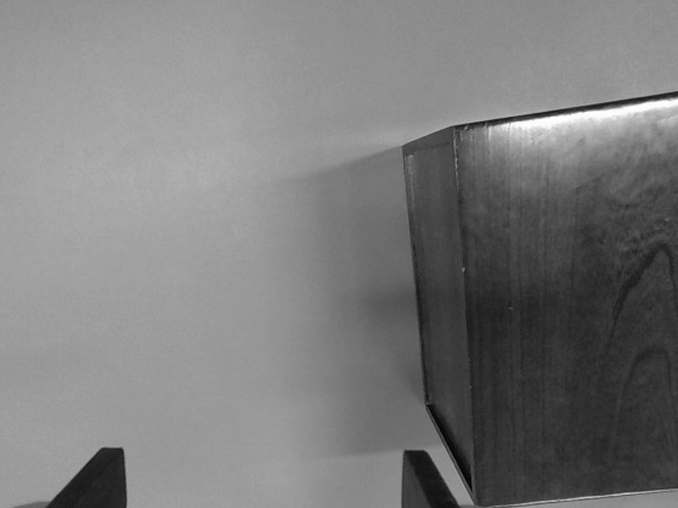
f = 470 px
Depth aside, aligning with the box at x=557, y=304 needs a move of 22.9 centimetres to the right and 3.6 centimetres up.
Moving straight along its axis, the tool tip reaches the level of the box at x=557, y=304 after 22.9 centimetres.
